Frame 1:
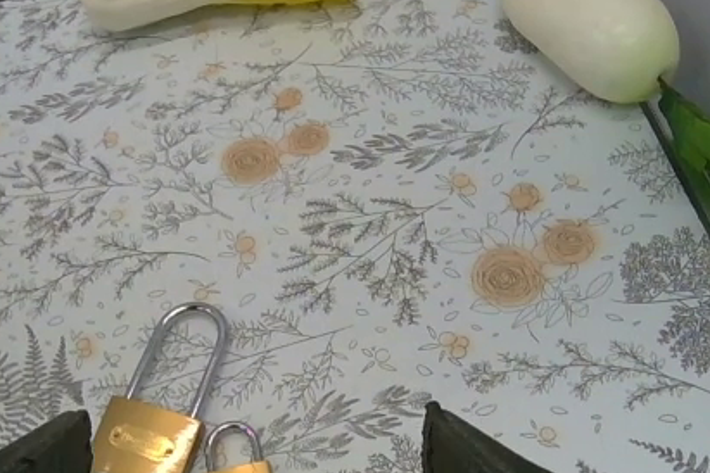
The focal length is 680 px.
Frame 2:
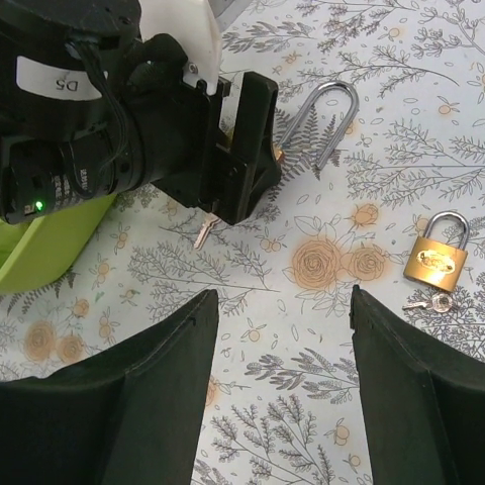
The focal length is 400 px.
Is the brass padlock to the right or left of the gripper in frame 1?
left
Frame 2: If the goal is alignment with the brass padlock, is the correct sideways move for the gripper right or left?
right
